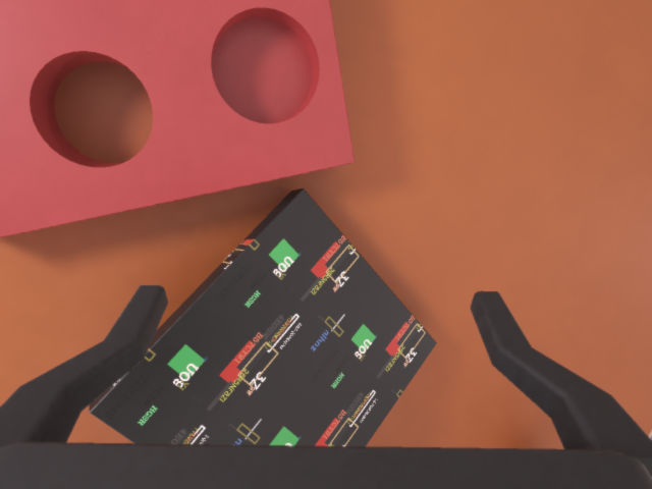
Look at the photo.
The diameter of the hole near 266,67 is 5.3cm.
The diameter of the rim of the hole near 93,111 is 5.1cm.
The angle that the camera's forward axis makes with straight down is 20 deg.
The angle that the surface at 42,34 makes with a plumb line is 90 deg.
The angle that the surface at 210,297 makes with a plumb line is 71 deg.
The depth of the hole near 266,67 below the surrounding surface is 1.7cm.
